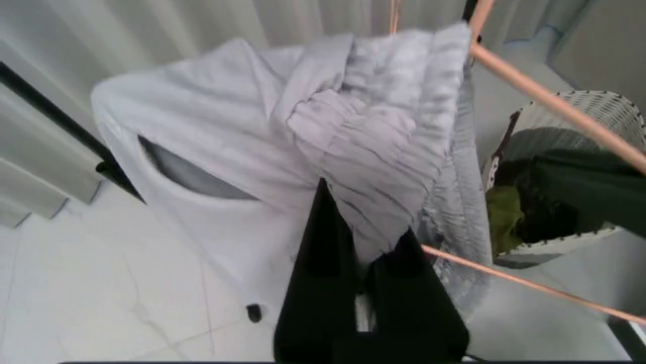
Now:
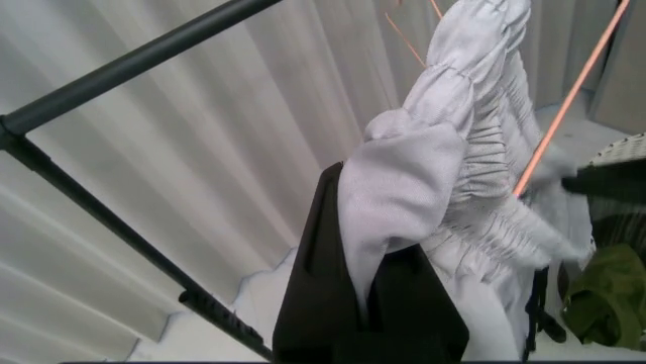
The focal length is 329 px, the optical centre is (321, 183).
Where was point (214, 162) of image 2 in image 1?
[152, 26]
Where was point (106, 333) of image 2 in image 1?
[31, 188]
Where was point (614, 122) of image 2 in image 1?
[565, 72]
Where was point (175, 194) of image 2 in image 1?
[104, 55]
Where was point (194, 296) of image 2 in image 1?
[112, 167]
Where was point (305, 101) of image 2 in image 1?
out of view
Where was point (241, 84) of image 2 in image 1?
out of view
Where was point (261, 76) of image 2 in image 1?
out of view
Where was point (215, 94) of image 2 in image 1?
out of view
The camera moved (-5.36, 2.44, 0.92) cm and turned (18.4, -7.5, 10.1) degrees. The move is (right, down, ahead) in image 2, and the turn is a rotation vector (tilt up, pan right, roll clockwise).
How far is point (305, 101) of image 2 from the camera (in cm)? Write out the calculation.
Match in image 1: out of view, so can't triangulate
Depth: about 112.8 cm
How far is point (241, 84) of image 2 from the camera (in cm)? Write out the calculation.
Match in image 1: out of view, so can't triangulate
Depth: about 102.8 cm
